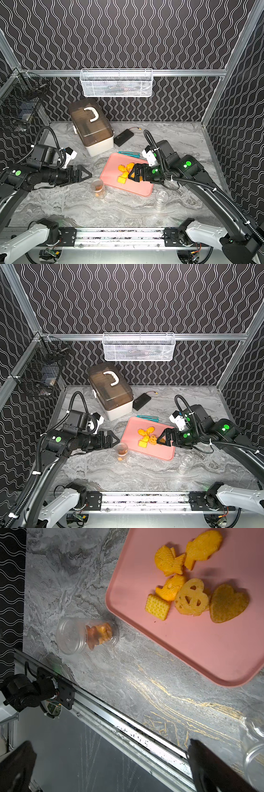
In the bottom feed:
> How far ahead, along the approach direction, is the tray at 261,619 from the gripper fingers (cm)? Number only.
16.4
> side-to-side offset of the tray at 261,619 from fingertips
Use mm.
right by 209
